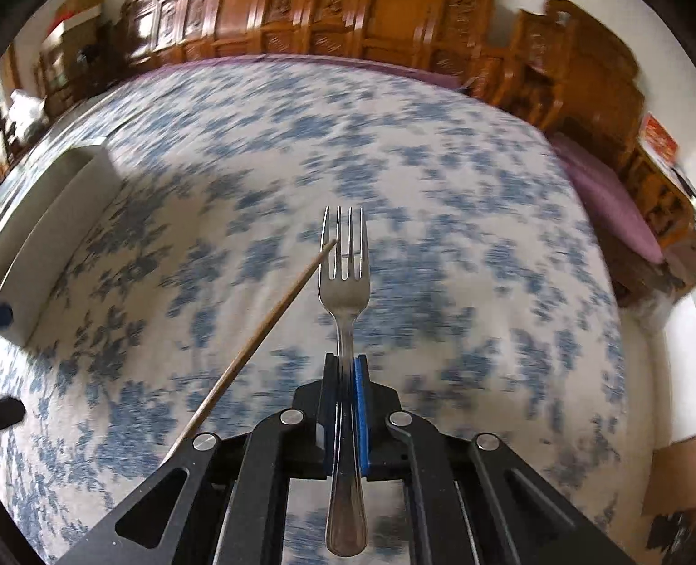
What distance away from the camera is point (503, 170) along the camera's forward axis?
10.51 inches

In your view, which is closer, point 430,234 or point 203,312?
point 203,312

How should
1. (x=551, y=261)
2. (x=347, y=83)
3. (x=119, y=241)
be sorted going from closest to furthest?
1. (x=119, y=241)
2. (x=551, y=261)
3. (x=347, y=83)

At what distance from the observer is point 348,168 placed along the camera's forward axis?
0.750 feet

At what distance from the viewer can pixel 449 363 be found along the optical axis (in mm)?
146

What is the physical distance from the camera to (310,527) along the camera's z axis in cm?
9.4

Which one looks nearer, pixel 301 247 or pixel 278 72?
pixel 301 247

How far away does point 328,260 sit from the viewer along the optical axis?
14.7 centimetres

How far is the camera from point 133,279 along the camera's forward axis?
154mm

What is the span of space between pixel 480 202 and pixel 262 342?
212 millimetres

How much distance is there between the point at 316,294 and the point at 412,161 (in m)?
0.169

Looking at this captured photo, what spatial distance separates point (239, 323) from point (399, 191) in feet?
0.520

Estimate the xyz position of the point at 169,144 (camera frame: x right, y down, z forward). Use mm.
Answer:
(-203, -162, 245)

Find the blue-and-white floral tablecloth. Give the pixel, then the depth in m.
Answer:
(483,260), 0.189 m

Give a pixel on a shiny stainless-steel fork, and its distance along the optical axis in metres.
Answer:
(346,283), 0.142 metres

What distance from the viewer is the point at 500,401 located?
13.5cm

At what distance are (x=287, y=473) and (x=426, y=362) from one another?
0.104 m

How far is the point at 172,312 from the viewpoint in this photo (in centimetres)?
14.6

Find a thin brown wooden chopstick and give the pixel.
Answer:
[256,338]

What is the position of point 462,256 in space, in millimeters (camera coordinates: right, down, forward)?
(82, -19, 188)
